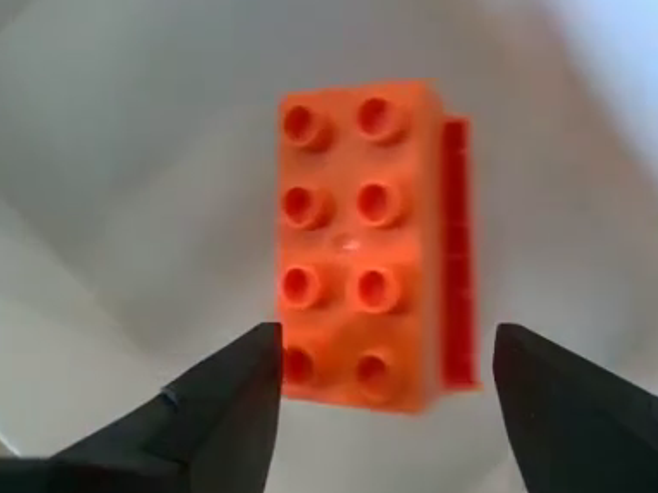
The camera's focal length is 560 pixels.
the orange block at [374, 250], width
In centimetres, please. 4.2 cm
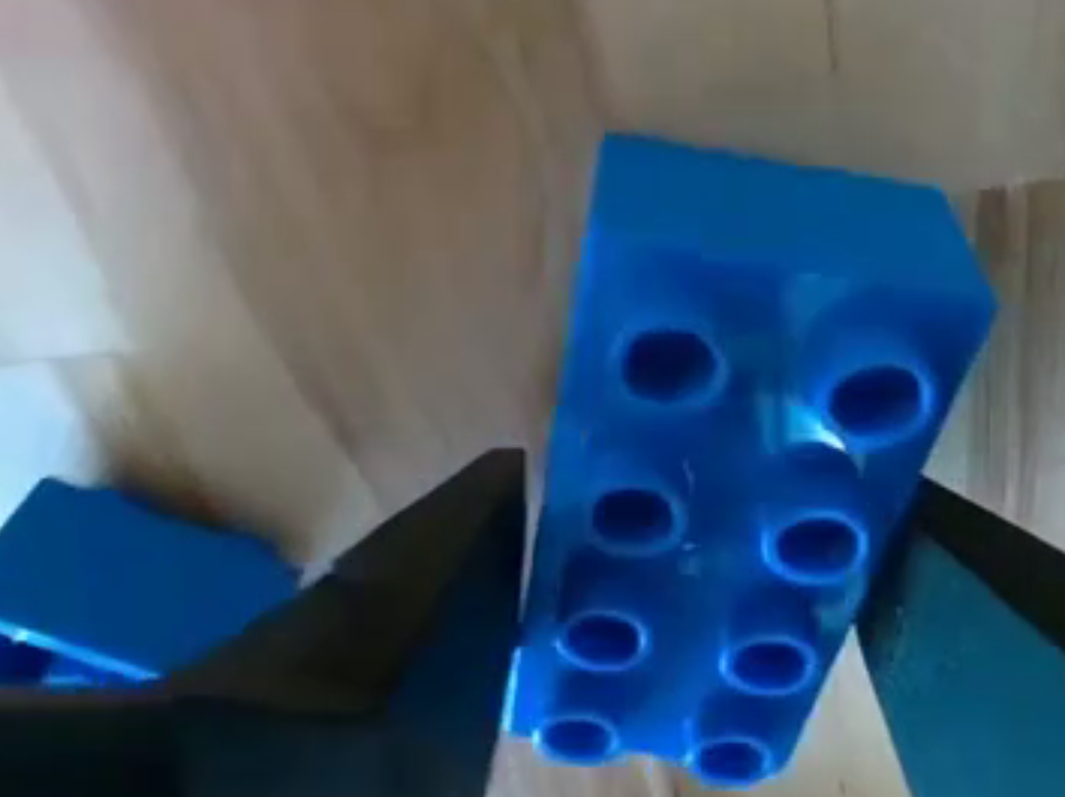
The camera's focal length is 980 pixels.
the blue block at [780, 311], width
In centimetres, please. 3.0 cm
